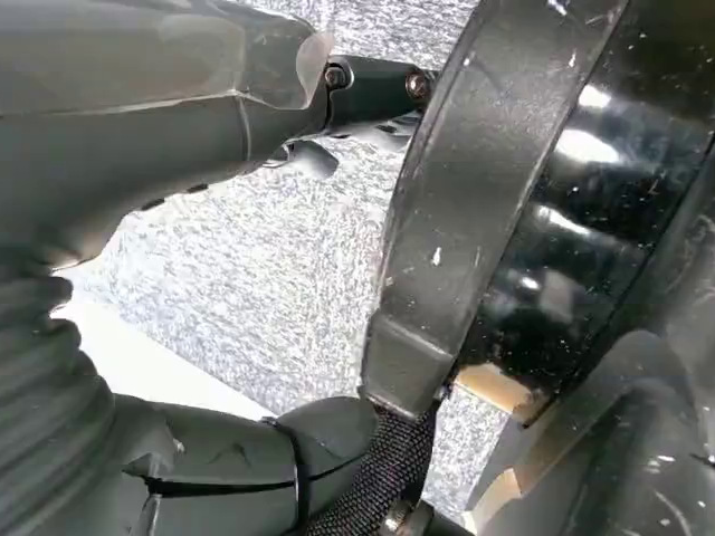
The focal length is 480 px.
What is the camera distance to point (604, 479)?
61mm

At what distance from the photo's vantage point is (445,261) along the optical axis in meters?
0.09

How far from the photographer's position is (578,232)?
0.260 ft

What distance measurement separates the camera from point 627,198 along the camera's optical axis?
7.4cm

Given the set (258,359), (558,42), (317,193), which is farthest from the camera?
(258,359)

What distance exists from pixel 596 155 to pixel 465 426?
3.869 feet

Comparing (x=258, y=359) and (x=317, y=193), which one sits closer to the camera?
(x=317, y=193)

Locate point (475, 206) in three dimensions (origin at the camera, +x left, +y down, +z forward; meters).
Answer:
(-0.021, -0.011, 0.083)

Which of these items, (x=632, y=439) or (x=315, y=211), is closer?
(x=632, y=439)

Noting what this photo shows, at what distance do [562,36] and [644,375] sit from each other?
0.180 feet

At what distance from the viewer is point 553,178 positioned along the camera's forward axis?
0.258 feet

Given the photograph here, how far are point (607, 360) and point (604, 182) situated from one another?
0.03m

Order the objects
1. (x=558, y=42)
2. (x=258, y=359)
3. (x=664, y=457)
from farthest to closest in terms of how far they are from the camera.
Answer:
(x=258, y=359) → (x=558, y=42) → (x=664, y=457)

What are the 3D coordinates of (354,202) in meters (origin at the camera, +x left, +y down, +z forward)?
(0.004, -0.167, 1.229)

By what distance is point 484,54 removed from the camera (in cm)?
8.0

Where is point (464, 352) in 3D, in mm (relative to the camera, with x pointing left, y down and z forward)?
(-23, 18, 101)

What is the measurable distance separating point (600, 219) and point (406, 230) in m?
0.04

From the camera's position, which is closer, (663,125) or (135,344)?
(663,125)

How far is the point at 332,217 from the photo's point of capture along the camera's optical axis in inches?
50.19

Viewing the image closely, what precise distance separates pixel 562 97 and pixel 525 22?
14 mm

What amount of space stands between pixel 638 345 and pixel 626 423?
11 millimetres

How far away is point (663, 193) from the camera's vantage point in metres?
0.07

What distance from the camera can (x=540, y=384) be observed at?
0.10 meters
